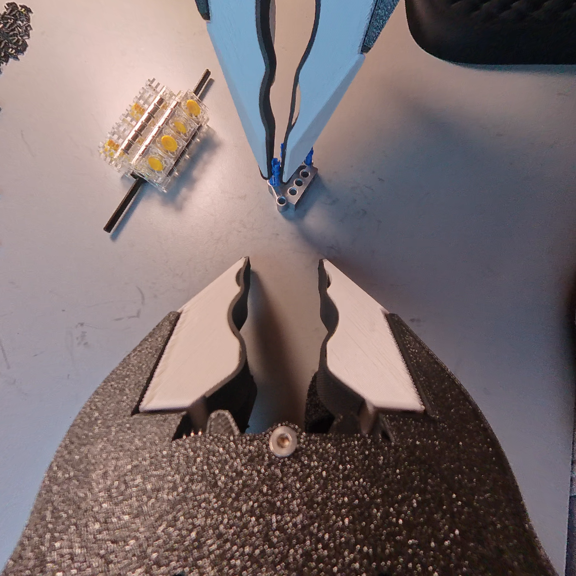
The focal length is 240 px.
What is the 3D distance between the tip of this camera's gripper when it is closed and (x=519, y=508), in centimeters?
12.8

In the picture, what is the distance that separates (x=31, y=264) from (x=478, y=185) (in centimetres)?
30.9

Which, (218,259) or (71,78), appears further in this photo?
(71,78)

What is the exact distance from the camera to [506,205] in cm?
16.3

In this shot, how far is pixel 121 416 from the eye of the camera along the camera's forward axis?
0.060 m

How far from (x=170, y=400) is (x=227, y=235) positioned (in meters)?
0.120

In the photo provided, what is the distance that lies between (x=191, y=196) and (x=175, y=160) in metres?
0.025

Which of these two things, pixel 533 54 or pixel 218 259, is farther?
pixel 533 54

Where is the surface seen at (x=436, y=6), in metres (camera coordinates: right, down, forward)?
(0.115, -0.218, 0.187)

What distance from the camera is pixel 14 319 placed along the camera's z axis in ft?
0.499

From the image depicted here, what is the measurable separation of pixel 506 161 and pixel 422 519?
0.225 meters

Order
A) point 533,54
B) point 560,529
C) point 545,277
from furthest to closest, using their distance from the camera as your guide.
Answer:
point 533,54
point 545,277
point 560,529

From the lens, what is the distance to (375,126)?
7.18 inches

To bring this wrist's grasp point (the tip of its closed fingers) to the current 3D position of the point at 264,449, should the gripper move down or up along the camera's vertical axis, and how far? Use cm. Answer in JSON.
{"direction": "down", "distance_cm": 4.8}

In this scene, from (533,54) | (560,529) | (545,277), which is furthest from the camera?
(533,54)

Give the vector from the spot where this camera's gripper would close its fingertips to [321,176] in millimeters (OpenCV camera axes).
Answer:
(24, -66, 21)

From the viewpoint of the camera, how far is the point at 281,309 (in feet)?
0.494

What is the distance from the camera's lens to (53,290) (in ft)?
0.513

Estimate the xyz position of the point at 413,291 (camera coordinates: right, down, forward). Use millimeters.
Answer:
(79, 2, 151)

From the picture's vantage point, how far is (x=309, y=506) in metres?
0.043

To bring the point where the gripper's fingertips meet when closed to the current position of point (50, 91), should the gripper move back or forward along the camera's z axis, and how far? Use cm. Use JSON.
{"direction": "forward", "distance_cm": 4.5}

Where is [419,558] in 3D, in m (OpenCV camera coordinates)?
(0.021, 0.042, 0.038)

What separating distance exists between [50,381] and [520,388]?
270 millimetres

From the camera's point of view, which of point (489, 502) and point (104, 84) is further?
point (104, 84)

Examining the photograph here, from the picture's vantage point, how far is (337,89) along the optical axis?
103mm

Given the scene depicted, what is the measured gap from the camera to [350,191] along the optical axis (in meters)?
0.170

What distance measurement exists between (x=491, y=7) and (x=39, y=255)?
0.373 meters
